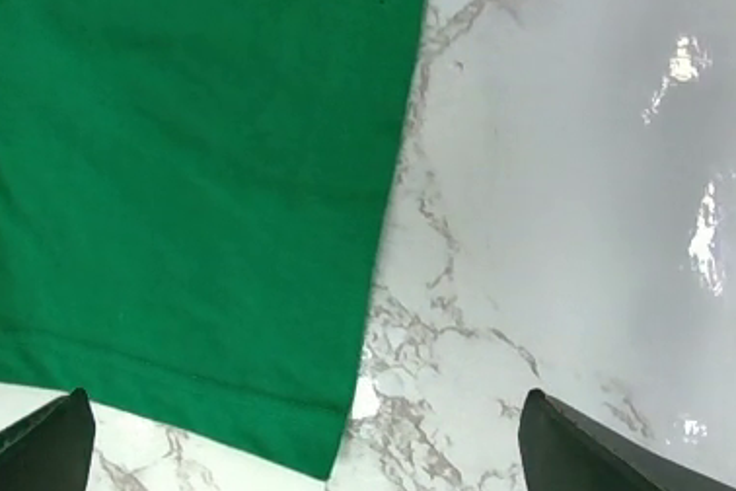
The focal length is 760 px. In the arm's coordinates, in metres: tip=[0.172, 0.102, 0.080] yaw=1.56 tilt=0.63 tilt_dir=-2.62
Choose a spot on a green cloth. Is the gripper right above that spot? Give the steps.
Green cloth: at (119, 55)
Spot straight below the gripper: (393, 304)
Gap right in the image ≈ -0.077 m
Gap up in the image ≈ 0.066 m
Image right, in the arm's axes = (cos(yaw), sin(yaw)) = (cos(1.56), sin(1.56)) = (0.011, 1.000)
Image up, in the arm's axes = (-sin(yaw), cos(yaw)) = (-1.000, 0.011)
Move = gap right × image right + gap up × image up = -0.077 × (0.011, 1.000) + 0.066 × (-1.000, 0.011) = (-0.067, -0.076) m
Goal = tip + move = (0.172, 0.102) + (-0.067, -0.076) = (0.105, 0.026) m
Length of the move = √((-0.067)² + (-0.076)²) = 0.101 m
Lined up (within 0.02 m)? 0.101 ≥ 0.02, so no
